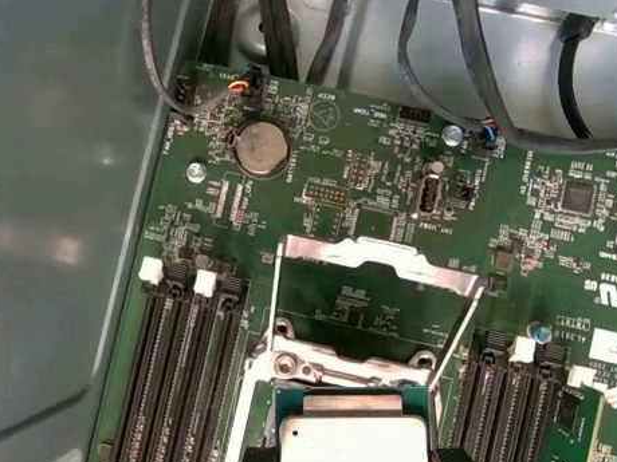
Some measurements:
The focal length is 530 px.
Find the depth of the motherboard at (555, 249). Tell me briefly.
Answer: Relative to the camera, the motherboard at (555, 249) sits at a depth of 0.200 m.
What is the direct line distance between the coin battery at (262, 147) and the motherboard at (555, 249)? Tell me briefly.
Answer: As the crow flies, the coin battery at (262, 147) to the motherboard at (555, 249) is 0.118 m.
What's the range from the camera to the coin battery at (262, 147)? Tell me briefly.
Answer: From the viewpoint of this photo, the coin battery at (262, 147) is 0.203 m away.
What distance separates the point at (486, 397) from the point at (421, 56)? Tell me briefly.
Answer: From the point at (486, 397) to the point at (421, 56) it is 0.139 m.
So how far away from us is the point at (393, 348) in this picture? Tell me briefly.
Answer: Along the camera's viewing axis, the point at (393, 348) is 0.200 m out.
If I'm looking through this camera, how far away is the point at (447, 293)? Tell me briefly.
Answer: Relative to the camera, the point at (447, 293) sits at a depth of 0.200 m.
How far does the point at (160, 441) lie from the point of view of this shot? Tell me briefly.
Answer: The distance from the camera to the point at (160, 441) is 0.202 m.
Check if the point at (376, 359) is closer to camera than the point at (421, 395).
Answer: Nope.
